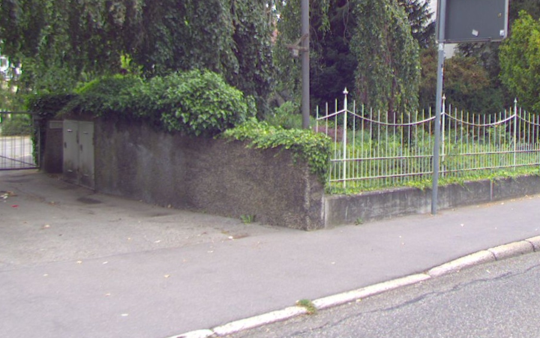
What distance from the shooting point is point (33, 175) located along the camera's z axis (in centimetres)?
1214

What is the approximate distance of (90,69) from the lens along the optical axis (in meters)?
13.1

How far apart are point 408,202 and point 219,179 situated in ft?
8.92

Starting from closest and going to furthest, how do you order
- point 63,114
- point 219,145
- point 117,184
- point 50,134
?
point 219,145 → point 117,184 → point 63,114 → point 50,134

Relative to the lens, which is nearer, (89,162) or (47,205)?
(47,205)

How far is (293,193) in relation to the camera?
7.50 m

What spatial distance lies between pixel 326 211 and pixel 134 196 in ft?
11.4

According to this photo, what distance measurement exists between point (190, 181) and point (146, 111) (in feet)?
4.07

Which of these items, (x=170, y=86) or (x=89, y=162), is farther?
(x=89, y=162)

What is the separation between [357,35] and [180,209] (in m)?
4.57

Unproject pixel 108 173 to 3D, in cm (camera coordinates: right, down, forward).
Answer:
(-265, 6, 996)

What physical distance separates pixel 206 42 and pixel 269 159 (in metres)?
2.52

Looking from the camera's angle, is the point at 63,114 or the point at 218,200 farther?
the point at 63,114

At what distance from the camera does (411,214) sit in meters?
8.46

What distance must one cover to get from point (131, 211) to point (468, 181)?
16.9 ft

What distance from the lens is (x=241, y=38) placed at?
10575mm

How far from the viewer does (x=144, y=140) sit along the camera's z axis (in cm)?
928

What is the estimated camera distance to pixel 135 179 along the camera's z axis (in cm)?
949

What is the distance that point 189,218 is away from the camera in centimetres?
796

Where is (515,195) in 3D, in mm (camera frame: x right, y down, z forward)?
(4315, 443, 10372)

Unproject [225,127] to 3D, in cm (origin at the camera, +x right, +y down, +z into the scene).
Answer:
(-61, -56, 833)

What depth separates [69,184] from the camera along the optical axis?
11.0 metres

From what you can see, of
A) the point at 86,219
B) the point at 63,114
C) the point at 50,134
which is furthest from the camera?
the point at 50,134
